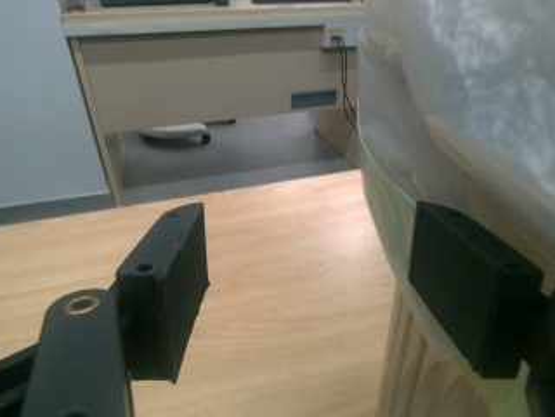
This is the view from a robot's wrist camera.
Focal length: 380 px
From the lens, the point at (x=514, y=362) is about 74 mm away.
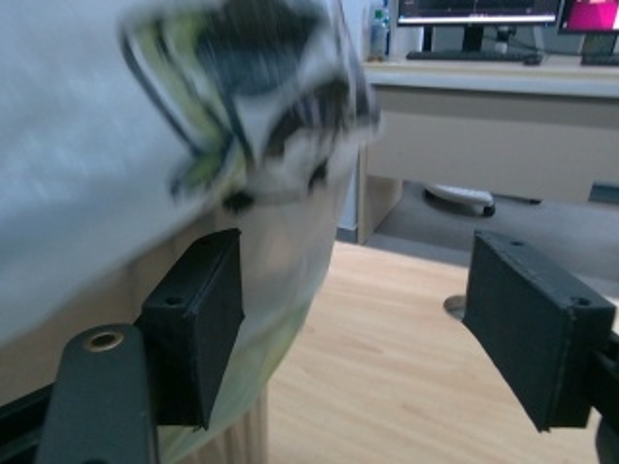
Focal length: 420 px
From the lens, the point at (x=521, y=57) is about 1433 mm away.
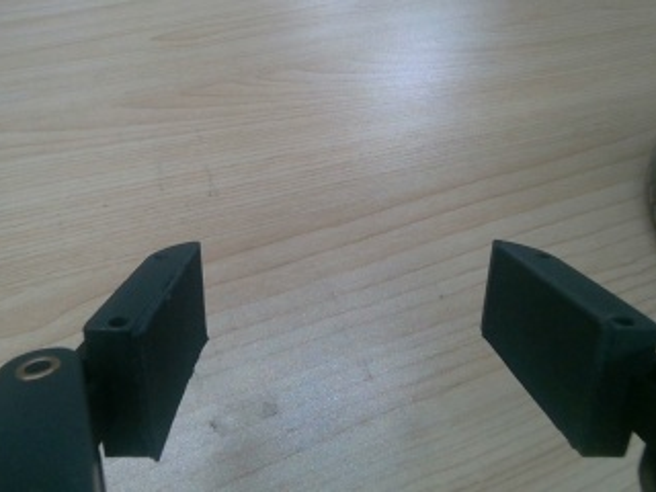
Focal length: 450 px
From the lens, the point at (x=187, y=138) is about 208 mm away.
